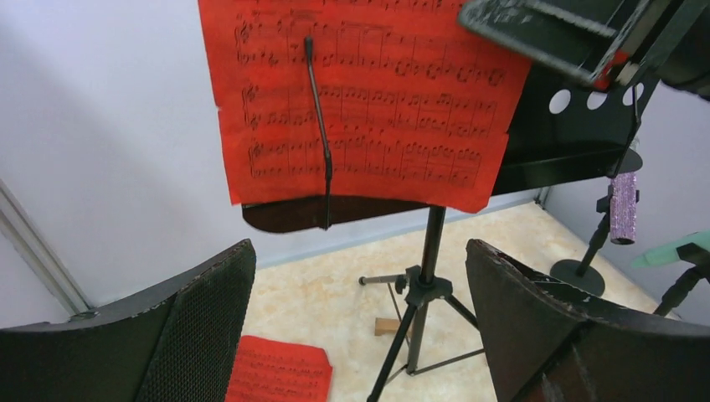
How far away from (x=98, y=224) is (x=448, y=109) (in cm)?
71.5

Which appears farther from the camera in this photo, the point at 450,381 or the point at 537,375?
the point at 450,381

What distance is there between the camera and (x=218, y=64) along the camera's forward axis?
8.69 inches

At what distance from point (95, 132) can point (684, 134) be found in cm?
108.9

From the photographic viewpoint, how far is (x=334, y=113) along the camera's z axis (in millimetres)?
258

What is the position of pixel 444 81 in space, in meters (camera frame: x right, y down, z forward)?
(0.055, -0.079, 0.239)

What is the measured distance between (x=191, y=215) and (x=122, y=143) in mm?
189

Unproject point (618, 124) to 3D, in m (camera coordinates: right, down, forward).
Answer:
(0.250, -0.074, 0.347)

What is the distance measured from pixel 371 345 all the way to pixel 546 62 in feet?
1.991

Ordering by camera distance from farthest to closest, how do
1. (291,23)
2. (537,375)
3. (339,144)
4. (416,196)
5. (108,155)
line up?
(108,155) > (416,196) > (339,144) > (291,23) > (537,375)

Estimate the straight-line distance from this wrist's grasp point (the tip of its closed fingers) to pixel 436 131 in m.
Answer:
0.139

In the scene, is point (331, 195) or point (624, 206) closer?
point (331, 195)

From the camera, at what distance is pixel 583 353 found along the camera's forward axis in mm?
71

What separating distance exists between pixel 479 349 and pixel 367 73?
2.000 feet

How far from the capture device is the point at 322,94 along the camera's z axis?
0.819ft

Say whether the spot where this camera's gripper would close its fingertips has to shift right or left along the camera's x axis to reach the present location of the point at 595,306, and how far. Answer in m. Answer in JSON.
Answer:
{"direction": "right", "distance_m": 0.053}

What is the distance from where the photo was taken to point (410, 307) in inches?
18.67

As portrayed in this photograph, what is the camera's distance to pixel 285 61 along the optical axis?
0.231 metres

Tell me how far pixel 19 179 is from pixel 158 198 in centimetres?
20.4

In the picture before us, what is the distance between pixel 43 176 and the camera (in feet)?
1.971

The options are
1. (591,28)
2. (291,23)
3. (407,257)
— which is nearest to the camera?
(591,28)

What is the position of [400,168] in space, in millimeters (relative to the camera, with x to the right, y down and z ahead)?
(31, -25, 281)

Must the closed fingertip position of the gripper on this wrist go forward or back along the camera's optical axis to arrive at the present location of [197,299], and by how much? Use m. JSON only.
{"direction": "back", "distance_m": 0.055}

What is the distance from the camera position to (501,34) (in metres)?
0.198

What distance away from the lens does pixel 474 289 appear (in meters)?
0.137

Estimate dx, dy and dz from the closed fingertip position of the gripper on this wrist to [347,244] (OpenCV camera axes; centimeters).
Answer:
(-3.2, 9.0, 75.6)

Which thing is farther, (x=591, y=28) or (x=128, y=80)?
(x=128, y=80)
